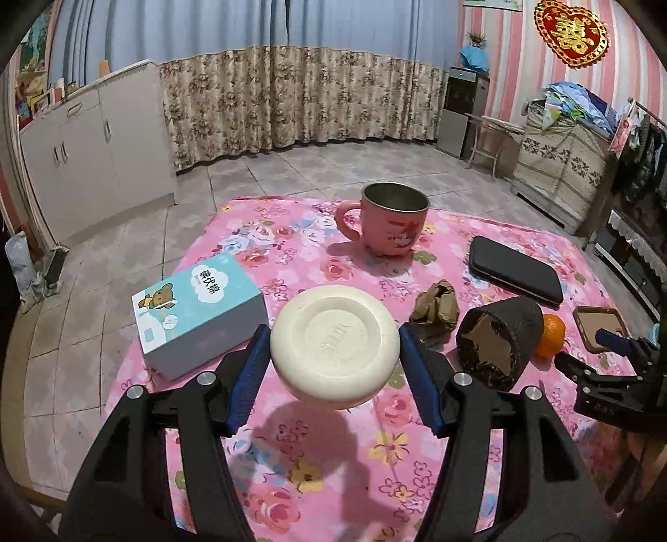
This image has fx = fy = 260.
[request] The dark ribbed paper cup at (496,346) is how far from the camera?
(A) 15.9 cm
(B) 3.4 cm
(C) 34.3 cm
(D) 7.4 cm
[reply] A
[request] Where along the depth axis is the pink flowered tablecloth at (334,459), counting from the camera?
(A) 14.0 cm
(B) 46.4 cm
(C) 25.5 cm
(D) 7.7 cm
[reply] A
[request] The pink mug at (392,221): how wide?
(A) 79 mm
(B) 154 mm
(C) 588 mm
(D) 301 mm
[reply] A
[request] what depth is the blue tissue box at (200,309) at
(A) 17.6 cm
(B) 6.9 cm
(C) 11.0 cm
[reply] A
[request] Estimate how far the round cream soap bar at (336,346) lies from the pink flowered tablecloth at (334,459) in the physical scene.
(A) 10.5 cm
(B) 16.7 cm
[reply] A
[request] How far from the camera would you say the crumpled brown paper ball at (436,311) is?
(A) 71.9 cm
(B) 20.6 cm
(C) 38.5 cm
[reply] B
